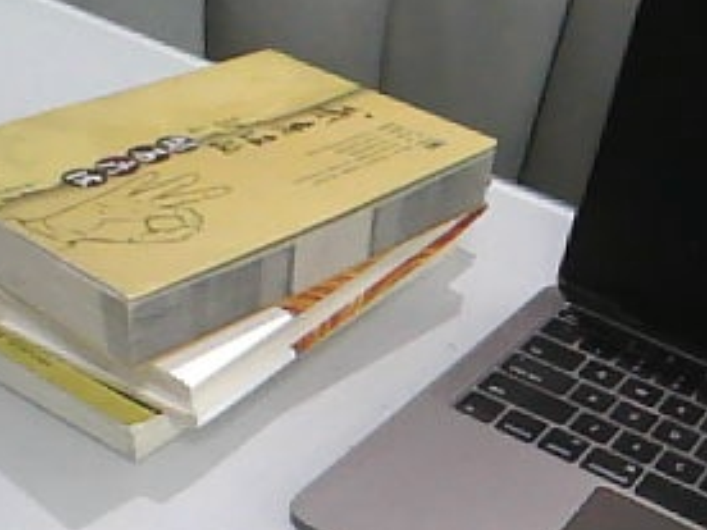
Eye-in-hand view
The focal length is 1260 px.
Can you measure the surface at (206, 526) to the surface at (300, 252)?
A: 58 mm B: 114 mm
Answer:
B
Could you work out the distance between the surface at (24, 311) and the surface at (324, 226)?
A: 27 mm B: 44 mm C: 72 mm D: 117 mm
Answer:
D
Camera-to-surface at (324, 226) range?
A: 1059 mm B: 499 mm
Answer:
B
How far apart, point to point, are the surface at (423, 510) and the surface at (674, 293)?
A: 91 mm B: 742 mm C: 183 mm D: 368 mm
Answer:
C
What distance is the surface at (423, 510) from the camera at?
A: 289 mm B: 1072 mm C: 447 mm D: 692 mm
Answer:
C
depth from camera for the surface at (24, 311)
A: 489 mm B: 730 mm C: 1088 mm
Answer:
A
